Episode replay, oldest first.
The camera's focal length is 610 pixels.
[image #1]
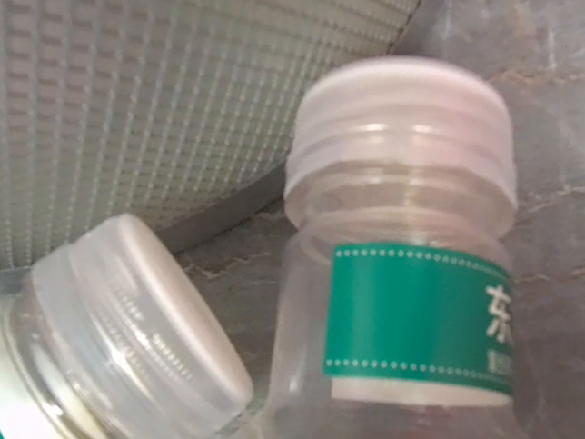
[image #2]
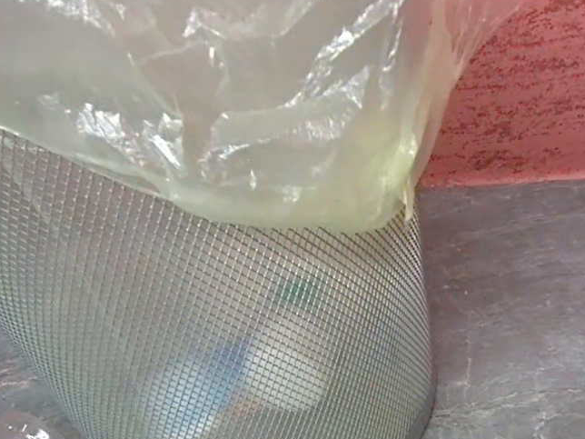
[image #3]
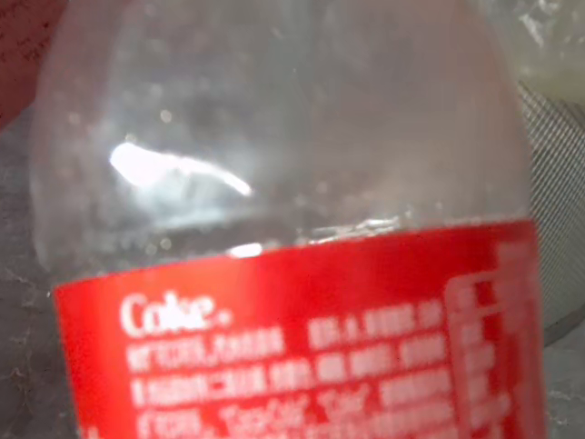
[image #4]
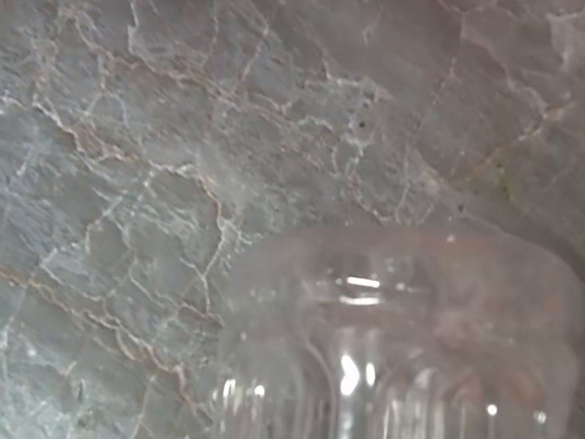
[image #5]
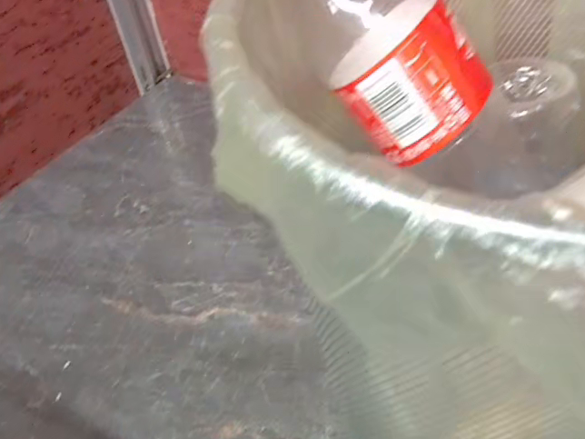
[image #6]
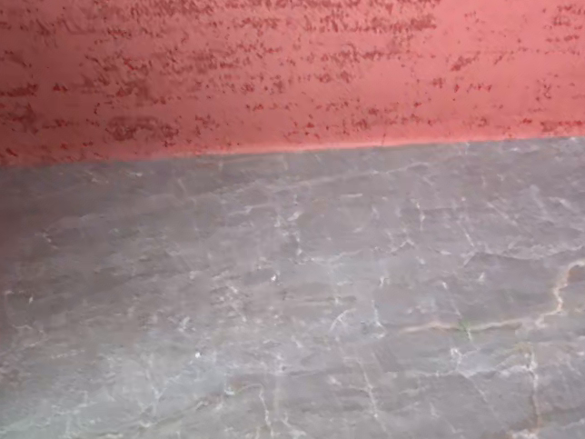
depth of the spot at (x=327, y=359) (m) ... 0.281
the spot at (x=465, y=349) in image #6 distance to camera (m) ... 0.275
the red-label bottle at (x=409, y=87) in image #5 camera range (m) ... 0.264
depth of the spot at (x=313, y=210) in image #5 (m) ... 0.156
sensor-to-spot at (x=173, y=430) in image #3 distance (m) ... 0.061
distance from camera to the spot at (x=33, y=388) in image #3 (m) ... 0.458
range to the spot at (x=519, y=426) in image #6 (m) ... 0.236
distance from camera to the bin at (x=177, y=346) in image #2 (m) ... 0.253
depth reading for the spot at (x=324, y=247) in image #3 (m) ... 0.061
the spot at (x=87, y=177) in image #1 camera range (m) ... 0.110
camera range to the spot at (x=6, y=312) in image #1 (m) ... 0.100
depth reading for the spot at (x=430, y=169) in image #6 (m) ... 0.410
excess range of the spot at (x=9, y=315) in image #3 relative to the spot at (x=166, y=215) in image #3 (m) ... 0.457
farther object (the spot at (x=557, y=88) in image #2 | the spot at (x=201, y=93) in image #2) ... spot at (x=557, y=88) in image #2
